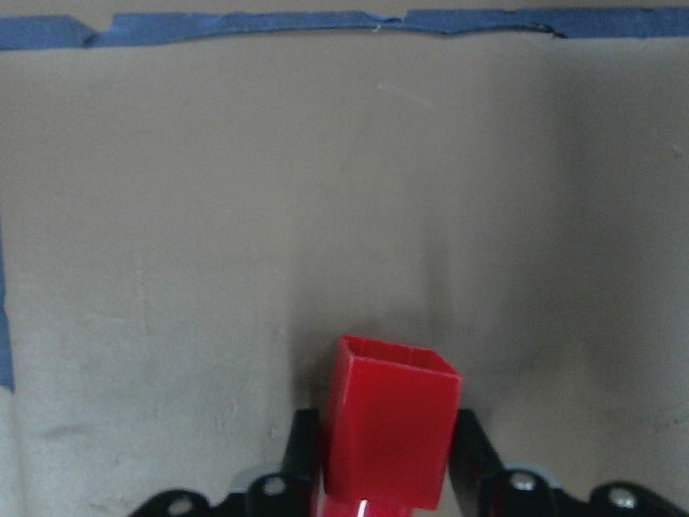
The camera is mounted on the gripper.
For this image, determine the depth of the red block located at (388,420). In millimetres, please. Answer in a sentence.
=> Looking through the camera, the red block located at (388,420) is about 131 mm away.
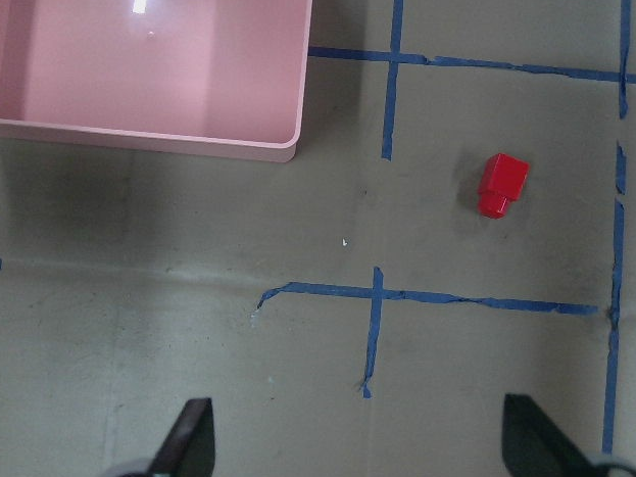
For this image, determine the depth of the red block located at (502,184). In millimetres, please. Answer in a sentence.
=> Looking through the camera, the red block located at (502,184) is about 440 mm away.
